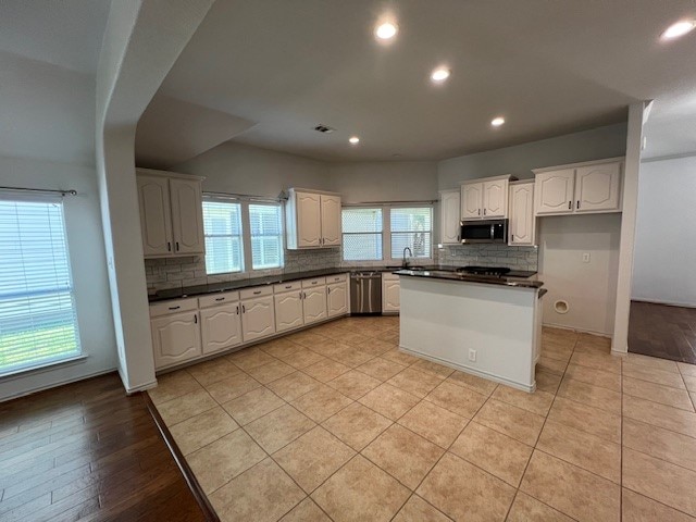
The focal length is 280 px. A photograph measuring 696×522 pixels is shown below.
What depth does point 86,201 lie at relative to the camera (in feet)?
10.6

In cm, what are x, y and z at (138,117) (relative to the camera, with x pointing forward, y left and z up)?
(232, 171, 117)

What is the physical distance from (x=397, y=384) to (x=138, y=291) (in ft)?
9.01

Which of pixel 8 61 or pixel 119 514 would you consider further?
pixel 8 61

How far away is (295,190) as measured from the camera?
182 inches

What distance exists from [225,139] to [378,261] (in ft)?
11.1

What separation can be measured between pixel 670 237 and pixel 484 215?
3.92 meters

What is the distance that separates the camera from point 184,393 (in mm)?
2857

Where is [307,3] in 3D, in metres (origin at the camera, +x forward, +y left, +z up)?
(1.66, 0.24, 1.50)

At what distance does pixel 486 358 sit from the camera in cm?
293

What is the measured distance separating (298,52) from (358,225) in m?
3.64

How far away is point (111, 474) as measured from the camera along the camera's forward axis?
1930 millimetres

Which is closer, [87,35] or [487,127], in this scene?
[87,35]

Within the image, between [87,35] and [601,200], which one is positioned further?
[601,200]

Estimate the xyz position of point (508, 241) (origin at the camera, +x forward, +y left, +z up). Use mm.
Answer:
(4461, -2514, 298)

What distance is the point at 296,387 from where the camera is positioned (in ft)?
9.47

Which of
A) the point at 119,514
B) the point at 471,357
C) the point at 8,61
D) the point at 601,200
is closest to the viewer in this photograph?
the point at 119,514

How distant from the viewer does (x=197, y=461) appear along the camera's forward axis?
6.51ft

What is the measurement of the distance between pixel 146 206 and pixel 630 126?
5.48 meters

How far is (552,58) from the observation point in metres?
2.25

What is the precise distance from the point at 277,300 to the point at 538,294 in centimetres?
318

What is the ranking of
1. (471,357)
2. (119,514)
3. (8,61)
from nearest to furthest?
(119,514)
(8,61)
(471,357)

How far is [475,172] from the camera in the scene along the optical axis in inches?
198
